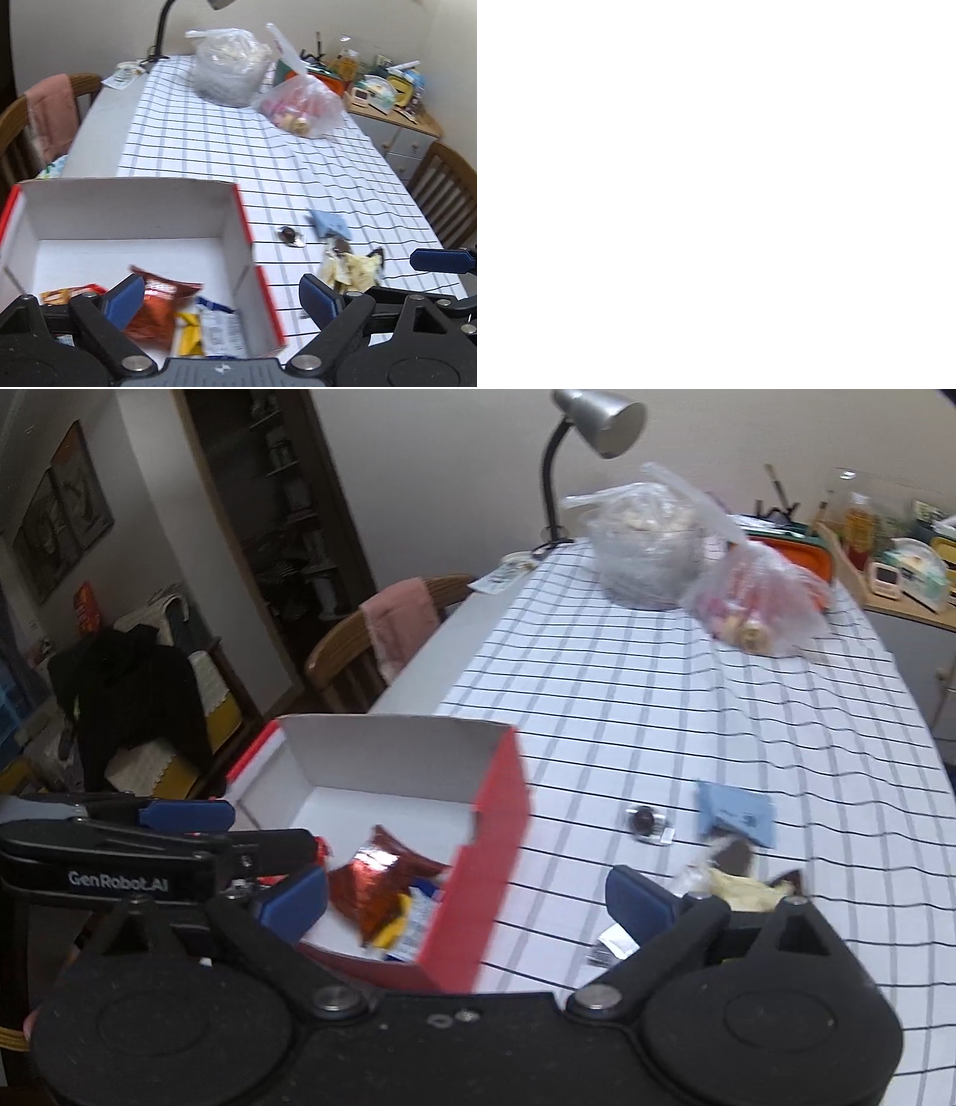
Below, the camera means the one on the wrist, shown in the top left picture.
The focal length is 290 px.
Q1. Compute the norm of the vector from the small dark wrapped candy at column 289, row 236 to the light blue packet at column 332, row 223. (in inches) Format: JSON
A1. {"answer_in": 3.3}

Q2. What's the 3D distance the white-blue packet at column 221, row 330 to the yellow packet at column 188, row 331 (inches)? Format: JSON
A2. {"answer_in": 1.5}

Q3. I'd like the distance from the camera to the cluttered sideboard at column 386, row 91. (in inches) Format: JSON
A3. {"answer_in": 38.6}

